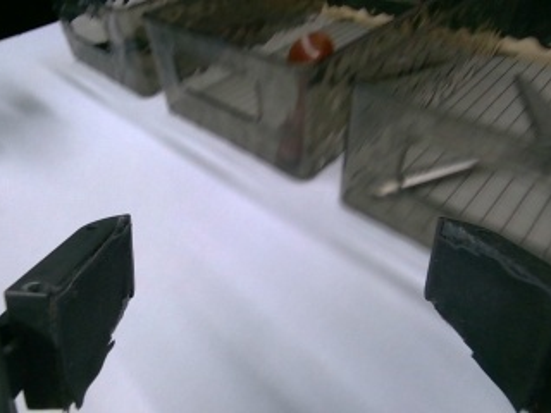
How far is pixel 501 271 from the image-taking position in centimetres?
7.5

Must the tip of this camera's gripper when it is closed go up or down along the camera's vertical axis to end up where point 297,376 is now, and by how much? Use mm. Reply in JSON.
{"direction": "down", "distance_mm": 63}

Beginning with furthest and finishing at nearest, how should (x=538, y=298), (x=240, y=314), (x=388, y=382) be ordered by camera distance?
(x=240, y=314)
(x=388, y=382)
(x=538, y=298)

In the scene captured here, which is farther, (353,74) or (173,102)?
(173,102)

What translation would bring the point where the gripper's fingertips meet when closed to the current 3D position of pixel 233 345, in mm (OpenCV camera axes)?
(-17, 54, 51)

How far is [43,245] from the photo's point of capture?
209 millimetres

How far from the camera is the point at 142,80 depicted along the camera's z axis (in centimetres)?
31.6

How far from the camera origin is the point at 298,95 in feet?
0.648

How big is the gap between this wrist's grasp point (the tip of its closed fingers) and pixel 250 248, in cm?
9.1

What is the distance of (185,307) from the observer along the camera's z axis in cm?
17.7

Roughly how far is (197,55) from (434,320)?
0.197m

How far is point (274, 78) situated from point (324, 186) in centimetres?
7.2

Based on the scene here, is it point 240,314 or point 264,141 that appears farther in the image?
point 264,141

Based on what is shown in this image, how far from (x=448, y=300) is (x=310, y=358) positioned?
83 mm

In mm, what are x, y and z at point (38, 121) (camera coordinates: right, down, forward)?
(-206, -74, 307)

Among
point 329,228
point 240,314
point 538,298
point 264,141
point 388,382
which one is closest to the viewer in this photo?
point 538,298

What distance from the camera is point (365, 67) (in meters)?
0.222

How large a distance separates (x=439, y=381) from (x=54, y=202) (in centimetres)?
23.6

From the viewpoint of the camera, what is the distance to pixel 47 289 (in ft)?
0.188

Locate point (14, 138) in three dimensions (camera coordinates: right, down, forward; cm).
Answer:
(-21.6, -5.6, 29.1)

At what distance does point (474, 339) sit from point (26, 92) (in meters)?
0.415

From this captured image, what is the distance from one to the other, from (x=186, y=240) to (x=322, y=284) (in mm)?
78

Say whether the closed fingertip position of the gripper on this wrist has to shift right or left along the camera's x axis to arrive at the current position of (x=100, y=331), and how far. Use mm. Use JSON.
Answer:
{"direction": "left", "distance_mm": 35}

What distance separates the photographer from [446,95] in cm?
30.1

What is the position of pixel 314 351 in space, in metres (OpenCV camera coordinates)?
(0.016, 0.062, 0.161)

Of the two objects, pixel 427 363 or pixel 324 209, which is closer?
pixel 427 363

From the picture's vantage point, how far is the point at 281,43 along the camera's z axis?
1.267ft
